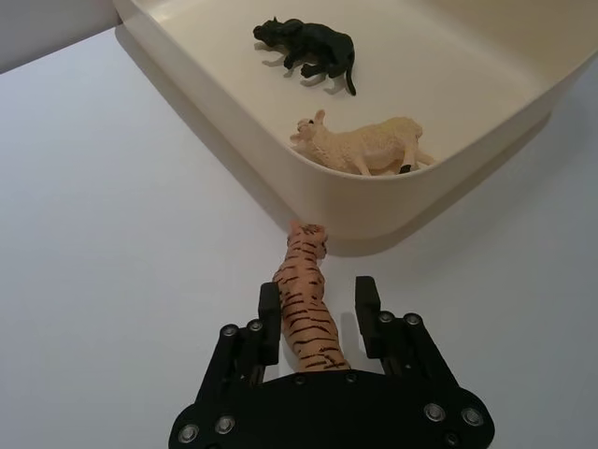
The distance from the camera to the surface at column 585, row 316 is 226 mm.
The depth at the surface at column 54, row 290 is 215 mm.
The straight-line distance between the surface at column 473, row 96 and the surface at column 476, row 133 is 40 mm.
The depth of the surface at column 476, row 133 is 293 mm.
The surface at column 208, row 266 and the surface at column 563, row 122 differ in depth, and the closer of them is the surface at column 208, row 266.
The estimated depth of the surface at column 406, row 251 from the camera is 242 mm.
Straight-line distance, the surface at column 208, row 266 to the surface at column 406, row 251: 128 mm.
From where the picture was taken, the surface at column 473, row 96 is about 311 mm away.
